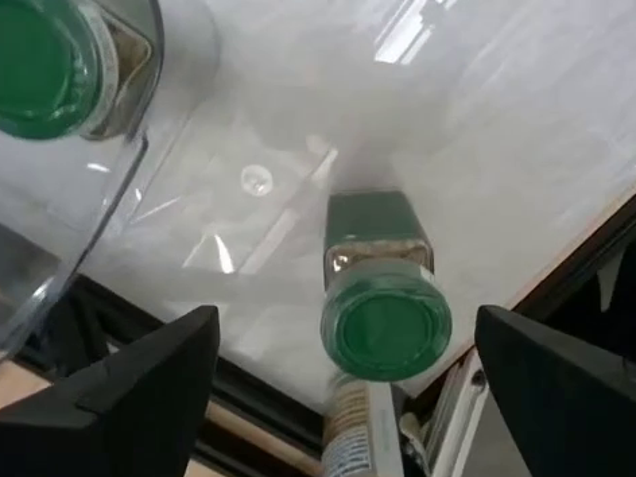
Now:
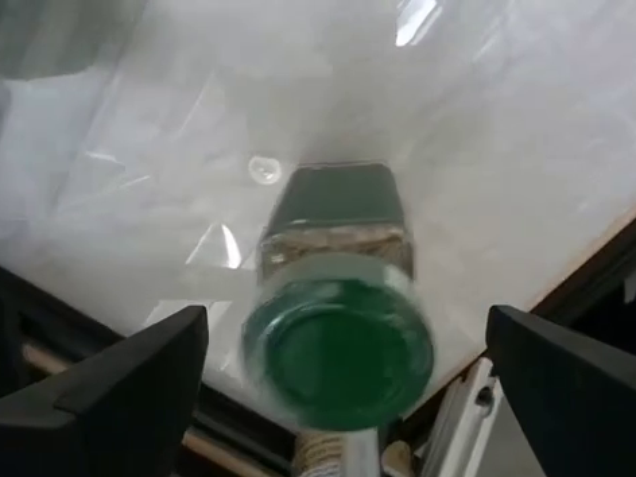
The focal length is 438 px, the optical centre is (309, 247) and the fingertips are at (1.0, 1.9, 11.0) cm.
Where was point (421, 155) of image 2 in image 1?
[429, 182]
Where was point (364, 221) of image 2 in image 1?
[398, 236]
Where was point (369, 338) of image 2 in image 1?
[410, 314]
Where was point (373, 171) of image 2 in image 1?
[395, 196]
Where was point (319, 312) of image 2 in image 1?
[377, 297]
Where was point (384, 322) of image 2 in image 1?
[422, 302]
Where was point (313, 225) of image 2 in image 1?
[361, 239]
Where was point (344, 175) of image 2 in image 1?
[372, 200]
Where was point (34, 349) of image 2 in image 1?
[114, 346]
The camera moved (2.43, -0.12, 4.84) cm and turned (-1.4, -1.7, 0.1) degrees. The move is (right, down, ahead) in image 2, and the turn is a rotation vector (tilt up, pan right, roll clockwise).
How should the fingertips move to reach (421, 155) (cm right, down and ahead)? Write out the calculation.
Match in image 1: (429, 182)
Lens distortion: small
With the camera's turn undone = (429, 182) rotated by (1.4, 1.7, -0.1) degrees = (443, 170)
Disparity in x = 443 - 421 = 22 px
Pixels from centre = 443 - 309 = 134 px
Depth = (focal length · move right - pixels from centre · move ahead) / disparity = (438 · 2.43 - 134 · 4.84) / 22 = (1064.34 - 648.56) / 22 = 415.78 / 22 = 18.9 cm
Right of the camera = (x - centre x) · depth / focal length = (421 - 309) · 18.9 / 438 = 4.8 cm
Down from the camera = (y - centre y) · depth / focal length = (155 - 247) · 18.9 / 438 = -4.0 cm
Offset = (right, down, depth) - fingertips = (4.8, -4.0, 18.9) - (1.0, 1.9, 11.0) = (3.8, -5.9, 7.9) cm
Is that point where the fingertips would close? no
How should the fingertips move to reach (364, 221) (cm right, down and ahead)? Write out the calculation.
Match in image 1: (398, 236)
Lens distortion: small
With the camera's turn undone = (398, 236) rotated by (1.4, 1.7, -0.1) degrees = (412, 225)
Disparity in x = 412 - 364 = 48 px
Pixels from centre = 412 - 309 = 103 px
Depth = (focal length · move right - pixels from centre · move ahead) / disparity = (438 · 2.43 - 103 · 4.84) / 48 = (1064.34 - 498.52) / 48 = 565.82 / 48 = 11.8 cm
Right of the camera = (x - centre x) · depth / focal length = (364 - 309) · 11.8 / 438 = 1.5 cm
Down from the camera = (y - centre y) · depth / focal length = (221 - 247) · 11.8 / 438 = -0.7 cm
Offset = (right, down, depth) - fingertips = (1.5, -0.7, 11.8) - (1.0, 1.9, 11.0) = (0.5, -2.6, 0.8) cm
Is that point where the fingertips would close? no
